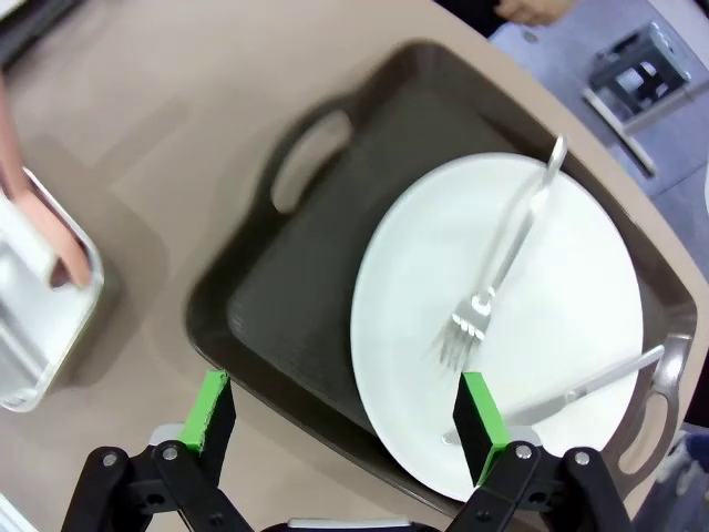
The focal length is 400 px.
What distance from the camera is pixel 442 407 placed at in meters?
0.260

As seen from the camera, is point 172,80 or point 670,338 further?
point 670,338

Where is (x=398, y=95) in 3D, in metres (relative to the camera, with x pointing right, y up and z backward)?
(0.033, 0.140, -0.298)

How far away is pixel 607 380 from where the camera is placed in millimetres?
281

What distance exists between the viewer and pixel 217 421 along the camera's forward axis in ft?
0.376

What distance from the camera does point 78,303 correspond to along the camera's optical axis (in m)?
0.237

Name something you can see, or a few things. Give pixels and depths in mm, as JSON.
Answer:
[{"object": "knife", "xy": [577, 389], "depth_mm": 278}, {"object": "fork", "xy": [478, 314], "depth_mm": 275}]

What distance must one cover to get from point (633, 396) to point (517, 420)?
14.5 cm

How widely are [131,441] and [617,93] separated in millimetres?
2037

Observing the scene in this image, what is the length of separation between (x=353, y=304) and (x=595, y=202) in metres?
0.222

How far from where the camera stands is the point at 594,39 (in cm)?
150.2

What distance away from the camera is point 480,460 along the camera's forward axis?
0.344ft

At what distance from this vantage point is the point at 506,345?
0.902ft

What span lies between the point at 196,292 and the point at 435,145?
0.672 feet

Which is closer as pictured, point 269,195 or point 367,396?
point 367,396

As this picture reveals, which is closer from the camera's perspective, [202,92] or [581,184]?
[202,92]

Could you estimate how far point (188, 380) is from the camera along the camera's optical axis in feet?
0.811

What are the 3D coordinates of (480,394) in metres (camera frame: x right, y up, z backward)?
(0.039, -0.039, -0.121)
